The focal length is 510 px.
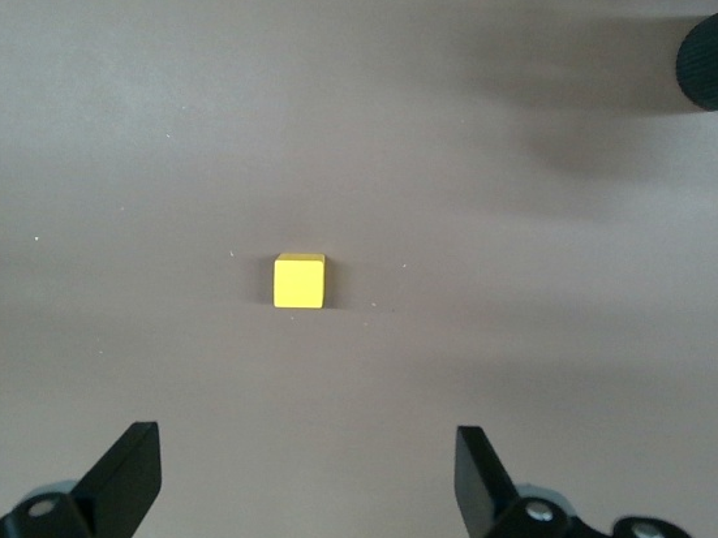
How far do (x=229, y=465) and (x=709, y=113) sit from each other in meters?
0.665

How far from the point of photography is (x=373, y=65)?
0.524 metres

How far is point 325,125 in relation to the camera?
0.534 meters

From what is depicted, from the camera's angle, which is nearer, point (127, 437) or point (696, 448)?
point (127, 437)

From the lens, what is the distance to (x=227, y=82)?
0.526 meters

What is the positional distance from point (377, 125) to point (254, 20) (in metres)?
0.168

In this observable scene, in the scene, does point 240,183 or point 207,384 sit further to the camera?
point 207,384

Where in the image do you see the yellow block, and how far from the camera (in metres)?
(300, 279), 0.516 metres

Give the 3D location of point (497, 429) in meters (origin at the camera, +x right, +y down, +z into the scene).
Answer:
(0.161, 0.187, 0.598)

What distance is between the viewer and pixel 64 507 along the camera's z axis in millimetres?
107

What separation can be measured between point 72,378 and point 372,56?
1.644ft

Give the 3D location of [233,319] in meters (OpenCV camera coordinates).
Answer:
(-0.143, 0.057, 0.572)

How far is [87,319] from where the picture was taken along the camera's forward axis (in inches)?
22.51

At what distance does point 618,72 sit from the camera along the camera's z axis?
1.727ft

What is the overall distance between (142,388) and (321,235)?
0.915ft

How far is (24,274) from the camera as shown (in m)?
0.562

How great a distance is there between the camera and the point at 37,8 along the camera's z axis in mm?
511

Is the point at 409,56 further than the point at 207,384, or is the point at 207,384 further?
the point at 207,384
